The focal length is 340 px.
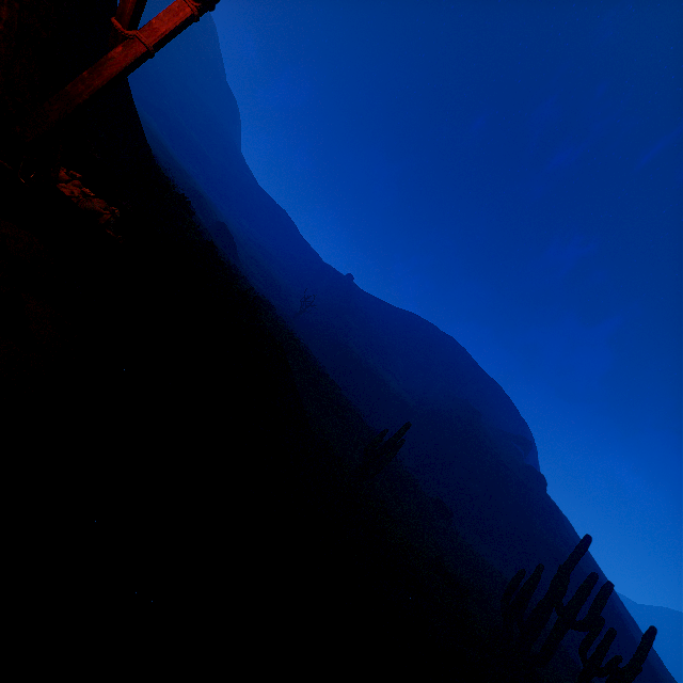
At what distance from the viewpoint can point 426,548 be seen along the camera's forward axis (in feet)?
62.7

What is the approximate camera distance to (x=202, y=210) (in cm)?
5328

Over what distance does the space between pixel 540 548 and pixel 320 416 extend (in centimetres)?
3573

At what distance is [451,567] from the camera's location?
70.2ft

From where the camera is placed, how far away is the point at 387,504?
69.4 ft

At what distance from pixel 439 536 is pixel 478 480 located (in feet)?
79.7

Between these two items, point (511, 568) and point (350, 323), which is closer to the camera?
point (511, 568)

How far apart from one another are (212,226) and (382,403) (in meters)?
36.4

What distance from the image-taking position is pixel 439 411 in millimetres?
60625

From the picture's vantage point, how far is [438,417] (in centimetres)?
5816

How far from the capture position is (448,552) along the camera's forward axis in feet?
80.4

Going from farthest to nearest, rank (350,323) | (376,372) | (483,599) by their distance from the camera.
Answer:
(350,323), (376,372), (483,599)

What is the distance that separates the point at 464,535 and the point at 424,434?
16.7 meters

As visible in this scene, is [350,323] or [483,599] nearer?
[483,599]

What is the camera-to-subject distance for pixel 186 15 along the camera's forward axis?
16.2 feet

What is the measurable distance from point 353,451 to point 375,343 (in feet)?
169

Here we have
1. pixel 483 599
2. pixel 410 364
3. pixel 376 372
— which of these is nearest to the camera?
pixel 483 599

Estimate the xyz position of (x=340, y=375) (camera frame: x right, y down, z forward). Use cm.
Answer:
(-8, 508, 5162)

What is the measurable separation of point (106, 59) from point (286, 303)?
61833 millimetres

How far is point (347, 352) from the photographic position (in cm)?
5884

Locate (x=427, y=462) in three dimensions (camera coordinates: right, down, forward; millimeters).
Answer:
(11564, 16305, 45969)

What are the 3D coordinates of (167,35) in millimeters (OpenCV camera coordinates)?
(-2527, -4428, 4945)

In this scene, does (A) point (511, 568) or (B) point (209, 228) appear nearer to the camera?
(A) point (511, 568)
